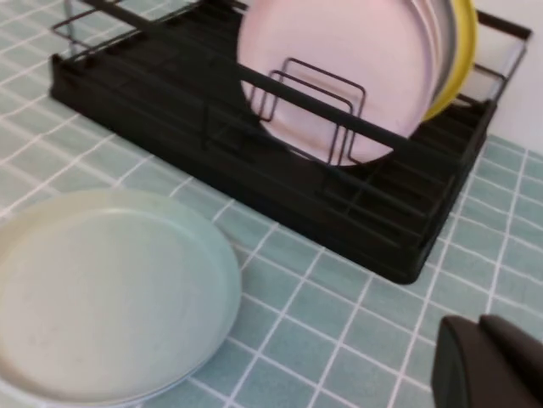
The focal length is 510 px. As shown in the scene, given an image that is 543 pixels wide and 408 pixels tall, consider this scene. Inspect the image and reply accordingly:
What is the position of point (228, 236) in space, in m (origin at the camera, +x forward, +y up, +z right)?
(0.416, -0.022, -0.029)

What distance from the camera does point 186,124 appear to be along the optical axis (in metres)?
0.486

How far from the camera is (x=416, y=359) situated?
360 mm

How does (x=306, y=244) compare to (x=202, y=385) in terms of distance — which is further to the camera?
(x=306, y=244)

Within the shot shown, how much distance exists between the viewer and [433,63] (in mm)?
396

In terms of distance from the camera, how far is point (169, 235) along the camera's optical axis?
16.02 inches

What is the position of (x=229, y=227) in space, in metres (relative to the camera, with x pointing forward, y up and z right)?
(0.423, -0.014, -0.029)

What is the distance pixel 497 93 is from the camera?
20.90 inches

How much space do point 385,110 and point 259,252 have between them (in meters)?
0.158

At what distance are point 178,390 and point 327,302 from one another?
126mm

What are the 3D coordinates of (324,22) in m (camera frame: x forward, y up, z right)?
(0.415, 0.151, 0.048)

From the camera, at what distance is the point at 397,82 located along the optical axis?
412mm

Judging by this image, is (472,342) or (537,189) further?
(537,189)

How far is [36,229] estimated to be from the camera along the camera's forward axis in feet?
1.285

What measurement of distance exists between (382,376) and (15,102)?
0.409 metres

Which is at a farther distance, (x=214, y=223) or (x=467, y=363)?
(x=214, y=223)

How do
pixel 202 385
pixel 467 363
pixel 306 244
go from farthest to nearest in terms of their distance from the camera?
pixel 306 244, pixel 202 385, pixel 467 363

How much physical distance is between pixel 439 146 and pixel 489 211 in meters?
0.077

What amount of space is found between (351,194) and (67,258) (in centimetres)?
23.1

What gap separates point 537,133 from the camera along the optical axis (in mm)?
551

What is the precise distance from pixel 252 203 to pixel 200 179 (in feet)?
0.176

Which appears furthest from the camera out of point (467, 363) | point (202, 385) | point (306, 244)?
point (306, 244)

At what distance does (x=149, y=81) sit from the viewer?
1.718 feet
